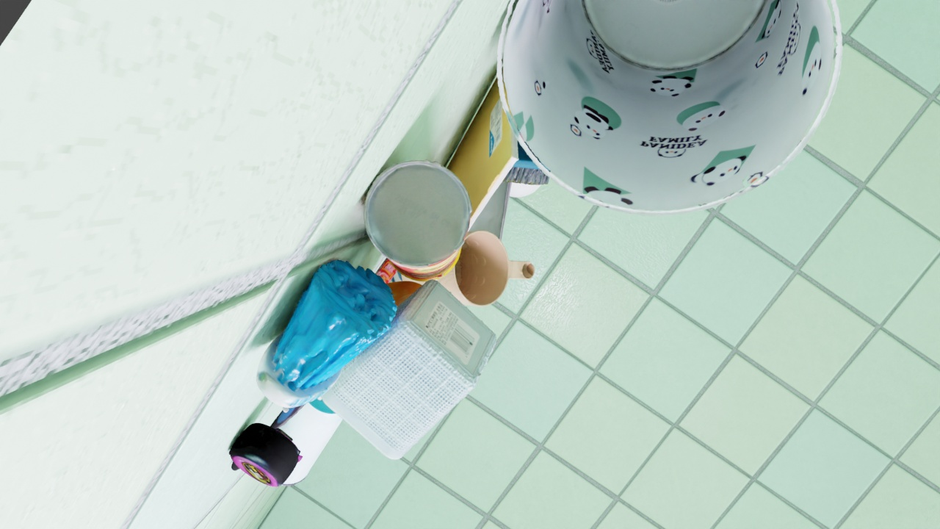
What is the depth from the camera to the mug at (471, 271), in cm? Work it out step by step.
Opposite edges: (398, 305), (499, 240)
Real size parallel to the image plane ~ 14.1 cm
Size in pixels = sqrt((499 - 398)**2 + (305 - 240)**2) = 120 px
Focal length ~ 670 px
Depth = focal length * real size / size in pixels = 670 * 14.1 / 120 = 78.7 cm
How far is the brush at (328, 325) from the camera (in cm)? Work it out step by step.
Opposite edges: (261, 390), (377, 275)
Real size parallel to the image plane ~ 13.0 cm
Size in pixels = sqrt((377 - 261)**2 + (390 - 275)**2) = 163 px
Depth = focal length * real size / size in pixels = 670 * 13.0 / 163 = 53.4 cm
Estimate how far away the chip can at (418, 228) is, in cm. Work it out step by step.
Opposite edges: (417, 161), (417, 280)
Real size parallel to the image plane ~ 9.3 cm
Size in pixels = 280 - 161 = 119 px
Depth = focal length * real size / size in pixels = 670 * 9.3 / 119 = 52.4 cm
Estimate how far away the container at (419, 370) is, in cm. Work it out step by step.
Opposite edges: (469, 309), (358, 432)
Real size parallel to the image plane ~ 13.6 cm
Size in pixels = sqrt((469 - 358)**2 + (432 - 309)**2) = 166 px
Depth = focal length * real size / size in pixels = 670 * 13.6 / 166 = 54.9 cm
